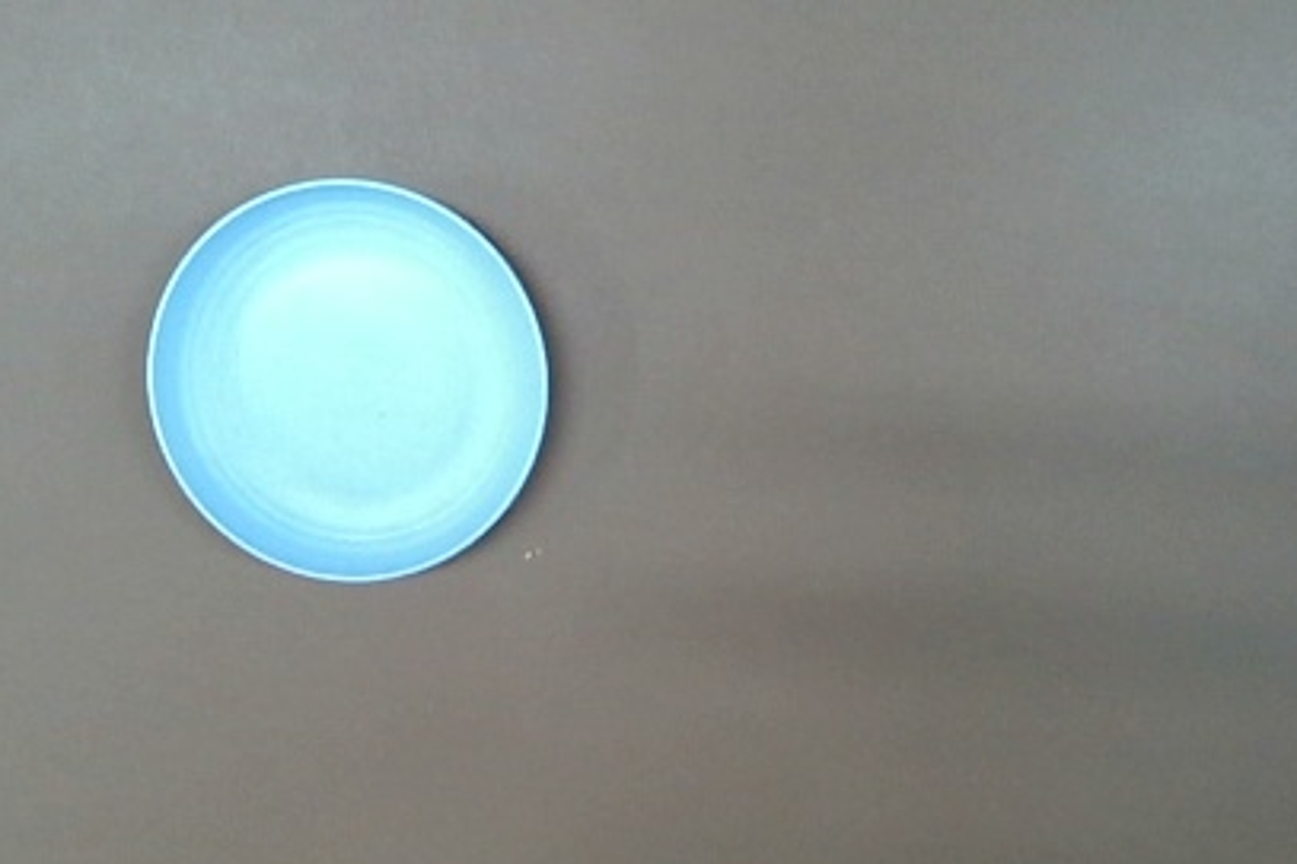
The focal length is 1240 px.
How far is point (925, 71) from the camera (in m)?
0.597
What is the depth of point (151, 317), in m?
0.629
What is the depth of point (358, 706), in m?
0.668
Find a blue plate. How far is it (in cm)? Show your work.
Location: (342, 339)
Edges: (148, 379), (546, 379)
Apparent span = 546 - 148 = 398 px
Actual span ≈ 19.7 cm
Distance from the camera = focal length · actual span / apparent span = 1240 · 19.7 / 398 = 61.4 cm
